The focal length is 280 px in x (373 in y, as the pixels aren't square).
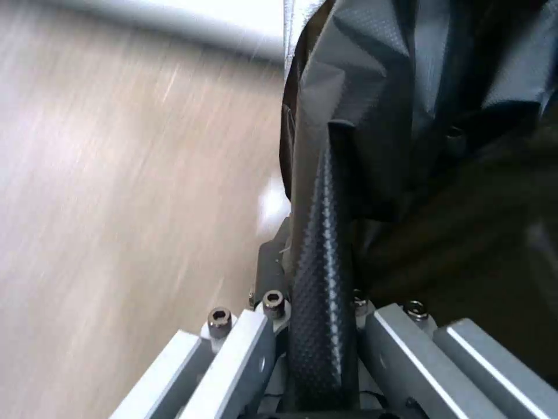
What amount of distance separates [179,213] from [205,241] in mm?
45

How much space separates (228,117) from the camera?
1.411ft

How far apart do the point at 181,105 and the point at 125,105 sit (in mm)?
77

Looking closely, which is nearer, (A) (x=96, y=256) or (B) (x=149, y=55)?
(A) (x=96, y=256)

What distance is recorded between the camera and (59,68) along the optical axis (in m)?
0.401

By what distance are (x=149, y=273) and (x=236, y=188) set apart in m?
0.139

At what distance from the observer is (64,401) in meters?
0.297

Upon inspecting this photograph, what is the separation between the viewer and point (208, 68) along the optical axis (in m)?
0.448

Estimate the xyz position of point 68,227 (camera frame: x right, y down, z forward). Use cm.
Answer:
(-25.6, 1.4, 34.5)

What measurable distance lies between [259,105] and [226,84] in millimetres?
58

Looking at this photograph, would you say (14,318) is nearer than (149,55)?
Yes

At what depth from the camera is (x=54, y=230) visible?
0.341 meters

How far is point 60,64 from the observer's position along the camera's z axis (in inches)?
15.86

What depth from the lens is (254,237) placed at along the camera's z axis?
0.385 meters

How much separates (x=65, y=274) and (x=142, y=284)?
8.6 centimetres

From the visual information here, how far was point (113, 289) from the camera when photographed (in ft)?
1.098

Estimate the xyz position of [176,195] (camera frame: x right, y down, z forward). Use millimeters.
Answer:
(-136, -17, 381)

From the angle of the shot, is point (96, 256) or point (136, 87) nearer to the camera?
point (96, 256)

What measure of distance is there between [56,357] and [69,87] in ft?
0.891

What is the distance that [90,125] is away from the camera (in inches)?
15.22

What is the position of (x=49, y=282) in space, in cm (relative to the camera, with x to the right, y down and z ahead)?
(-26.4, 6.1, 32.4)
